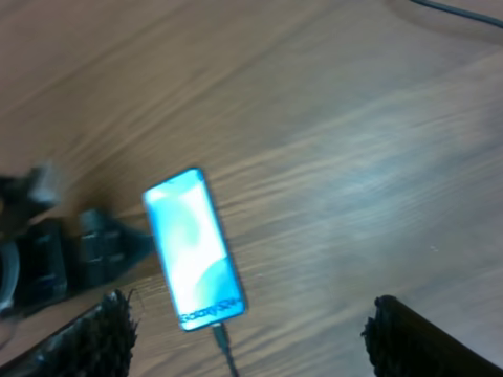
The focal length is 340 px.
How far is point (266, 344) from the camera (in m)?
0.324
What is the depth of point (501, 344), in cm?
26.6
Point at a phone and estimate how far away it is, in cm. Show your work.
Pixel: (195, 258)
Opposite edges: (168, 179), (216, 322)
Span in pixels = √((216 - 168)² + (322 - 179)²) = 151 px
True span ≈ 15.9 cm
Depth = focal length · true span / span in pixels = 340 · 15.9 / 151 = 35.8 cm
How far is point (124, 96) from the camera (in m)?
0.418
